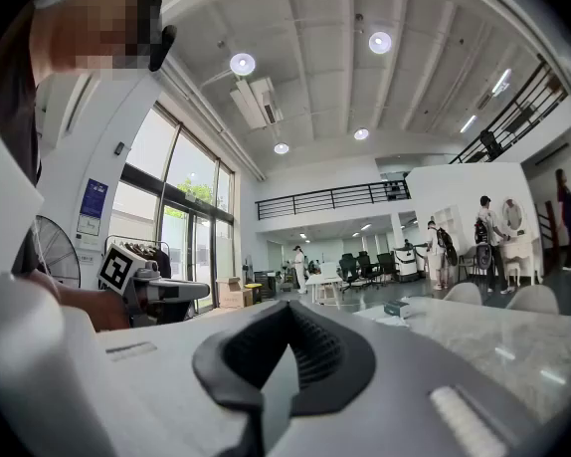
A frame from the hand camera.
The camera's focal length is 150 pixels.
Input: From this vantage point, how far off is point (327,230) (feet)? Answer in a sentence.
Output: That's 20.0ft.
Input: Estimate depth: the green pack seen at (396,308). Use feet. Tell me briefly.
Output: Maybe 2.3ft.
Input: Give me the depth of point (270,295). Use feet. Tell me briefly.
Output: Around 15.4ft.
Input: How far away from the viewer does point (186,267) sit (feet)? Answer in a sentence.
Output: It's 9.8ft away.
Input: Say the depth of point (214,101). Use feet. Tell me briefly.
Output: Maybe 10.4ft.
